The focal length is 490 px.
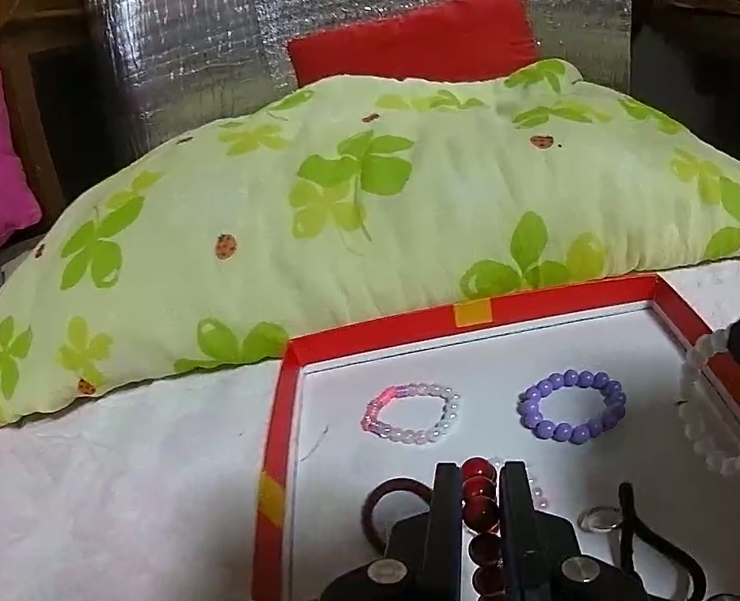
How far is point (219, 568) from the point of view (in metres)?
0.220

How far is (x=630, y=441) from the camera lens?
8.77 inches

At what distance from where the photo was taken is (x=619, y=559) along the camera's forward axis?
0.170 meters

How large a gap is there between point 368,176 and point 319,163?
0.148 ft

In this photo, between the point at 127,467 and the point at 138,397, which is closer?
the point at 127,467

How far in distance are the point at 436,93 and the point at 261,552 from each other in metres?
0.533

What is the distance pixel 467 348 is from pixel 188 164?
297 mm

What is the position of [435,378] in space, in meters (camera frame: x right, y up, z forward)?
(0.040, -0.048, 0.299)

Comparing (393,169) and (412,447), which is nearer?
(412,447)

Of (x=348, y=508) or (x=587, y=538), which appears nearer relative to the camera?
(x=587, y=538)

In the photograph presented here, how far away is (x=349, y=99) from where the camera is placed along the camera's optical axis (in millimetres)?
512

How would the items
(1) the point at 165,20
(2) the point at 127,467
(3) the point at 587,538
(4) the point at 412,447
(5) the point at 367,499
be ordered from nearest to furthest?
(3) the point at 587,538, (5) the point at 367,499, (4) the point at 412,447, (2) the point at 127,467, (1) the point at 165,20

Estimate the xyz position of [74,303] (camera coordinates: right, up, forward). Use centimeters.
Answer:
(-25.1, 0.4, 35.6)

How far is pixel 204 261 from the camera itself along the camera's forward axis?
0.352 metres

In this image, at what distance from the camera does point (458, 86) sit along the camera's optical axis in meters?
0.591

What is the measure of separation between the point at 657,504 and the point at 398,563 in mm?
180

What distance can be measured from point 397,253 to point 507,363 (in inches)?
4.42

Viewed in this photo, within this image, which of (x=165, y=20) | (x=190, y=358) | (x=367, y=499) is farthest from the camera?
(x=165, y=20)

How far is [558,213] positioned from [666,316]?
0.360 feet

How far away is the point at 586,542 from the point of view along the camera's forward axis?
0.183 metres

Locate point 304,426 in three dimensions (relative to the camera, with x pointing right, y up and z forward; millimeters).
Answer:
(-42, -76, 290)

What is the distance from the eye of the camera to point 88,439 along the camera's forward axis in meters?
0.333

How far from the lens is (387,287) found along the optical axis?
347 millimetres
